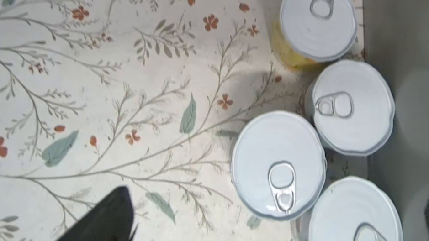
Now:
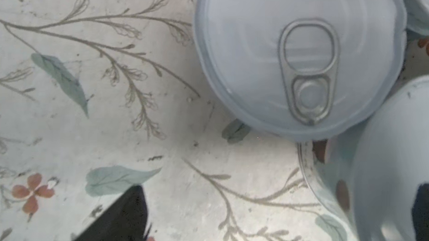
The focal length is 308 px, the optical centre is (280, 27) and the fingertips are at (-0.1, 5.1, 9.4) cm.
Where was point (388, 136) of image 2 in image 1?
[322, 214]
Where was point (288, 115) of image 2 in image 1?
[275, 209]
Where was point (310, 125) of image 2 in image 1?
[285, 212]
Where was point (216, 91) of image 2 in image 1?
[242, 201]
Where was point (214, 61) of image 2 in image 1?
[241, 189]
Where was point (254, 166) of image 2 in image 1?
out of view
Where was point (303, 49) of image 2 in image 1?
[279, 175]
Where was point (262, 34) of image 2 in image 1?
[261, 170]
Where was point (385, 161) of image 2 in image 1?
[322, 226]
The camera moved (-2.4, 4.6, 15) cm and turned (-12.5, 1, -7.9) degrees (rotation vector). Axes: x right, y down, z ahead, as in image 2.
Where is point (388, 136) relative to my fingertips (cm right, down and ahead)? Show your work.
Same point in image 1: (322, 214)
Lens distortion: small
With the camera's turn undone = (322, 214) rotated by (12.5, -1, 7.9) degrees = (294, 135)
Parallax in x = 294 - 388 = -94 px
Pixels from centre = 294 - 280 = 14 px
Depth = (focal length * move right - pixels from centre * move ahead) / parallax = (308 * (-2.4) - 14 * 15) / (-94) = (-739.2 - 210) / (-94) = -949.2 / (-94) = 10.1 cm
Right of the camera ~ 3.5 cm
Down from the camera ~ 3.4 cm
Offset = (right, down, depth) - fingertips = (3.5, 3.4, 10.1) - (-0.1, 5.1, 9.4) = (3.6, -1.7, 0.7) cm
Would the fingertips close on that exact spot? maybe
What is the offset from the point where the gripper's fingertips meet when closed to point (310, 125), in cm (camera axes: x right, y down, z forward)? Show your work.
Same point in image 1: (285, 212)
Lens distortion: small, but non-square pixels can throw off triangulation
Depth by eye ~ 10.3 cm
Right of the camera ~ 1.0 cm
Down from the camera ~ 3.1 cm
Offset = (right, down, depth) - fingertips = (1.0, 3.1, 10.3) - (-0.1, 5.1, 9.4) = (1.1, -2.0, 0.9) cm
Would the fingertips close on that exact spot? no
